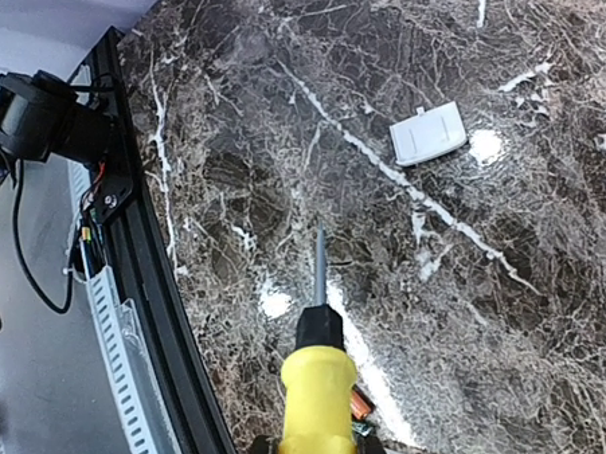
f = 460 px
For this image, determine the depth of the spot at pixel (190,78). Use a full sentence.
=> The camera is separated from the spot at pixel (190,78) by 448 mm.
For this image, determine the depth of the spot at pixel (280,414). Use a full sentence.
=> The camera is separated from the spot at pixel (280,414) by 308 mm.
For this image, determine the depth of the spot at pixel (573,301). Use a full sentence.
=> The camera is separated from the spot at pixel (573,301) by 223 mm.
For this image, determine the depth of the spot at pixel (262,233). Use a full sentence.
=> The camera is separated from the spot at pixel (262,233) by 351 mm.
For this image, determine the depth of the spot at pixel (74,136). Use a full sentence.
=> The camera is separated from the spot at pixel (74,136) by 443 mm.
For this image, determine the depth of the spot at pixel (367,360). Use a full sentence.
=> The camera is separated from the spot at pixel (367,360) by 283 mm.
